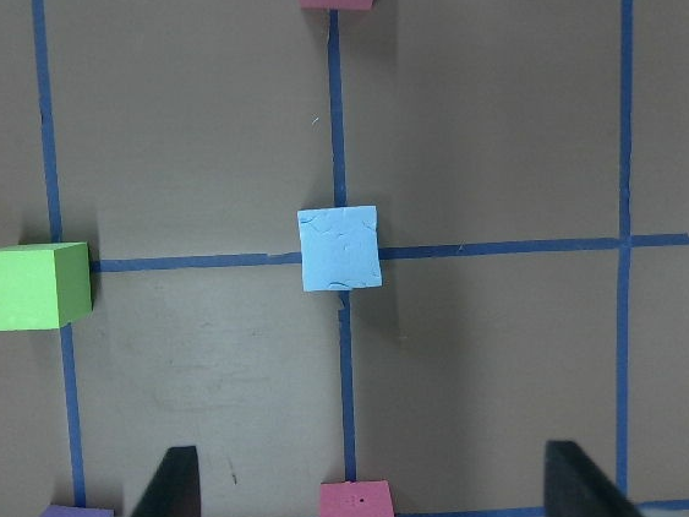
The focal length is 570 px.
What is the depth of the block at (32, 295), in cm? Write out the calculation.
Real span ≈ 6.2 cm
Edge pixels: (30, 246), (35, 329)
Span in the image = √((35 − 30)² + (329 − 246)²) = 83 px
Distance from the camera = focal length × real span ÷ span in the image = 570 × 6.2 ÷ 83 = 42.6 cm
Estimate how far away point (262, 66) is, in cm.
46.9
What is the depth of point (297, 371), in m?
0.49
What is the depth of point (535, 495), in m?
0.50
